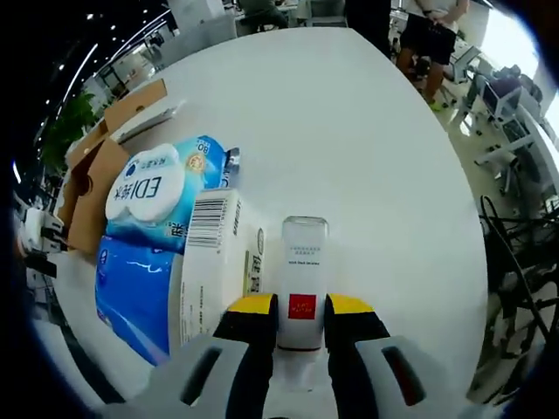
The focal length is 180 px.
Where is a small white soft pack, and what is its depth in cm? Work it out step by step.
Pixel: (303, 253)
Opposite edges: (281, 282), (326, 285)
Apparent span = √((326 - 281)² + (285 - 282)²) = 45 px
Physical span ≈ 2.6 cm
Depth = focal length · physical span / apparent span = 180 · 2.6 / 45 = 10.4 cm
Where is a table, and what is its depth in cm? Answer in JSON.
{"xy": [349, 131], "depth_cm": 17.6}
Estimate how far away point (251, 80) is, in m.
0.247
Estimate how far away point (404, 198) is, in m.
0.143
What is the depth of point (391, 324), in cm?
10.7
